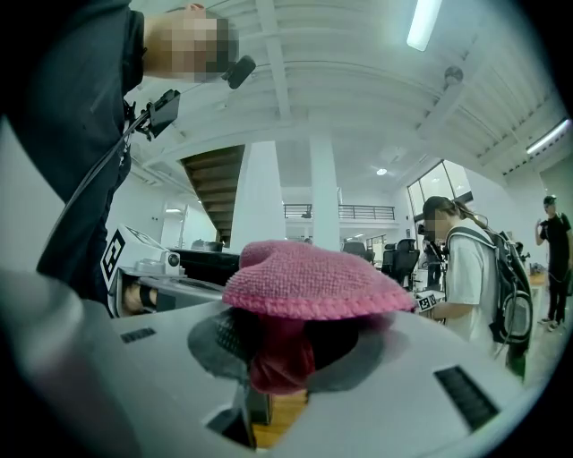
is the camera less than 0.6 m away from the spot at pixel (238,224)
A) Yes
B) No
B)
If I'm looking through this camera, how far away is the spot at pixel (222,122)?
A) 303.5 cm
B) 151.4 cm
B)
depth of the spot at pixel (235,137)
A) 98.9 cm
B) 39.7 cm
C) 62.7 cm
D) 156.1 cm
D)
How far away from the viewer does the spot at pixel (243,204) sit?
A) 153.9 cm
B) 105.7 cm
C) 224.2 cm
A)
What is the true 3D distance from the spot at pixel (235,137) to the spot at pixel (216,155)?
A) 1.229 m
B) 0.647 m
B)
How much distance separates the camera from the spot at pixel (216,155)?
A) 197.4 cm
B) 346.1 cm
A)
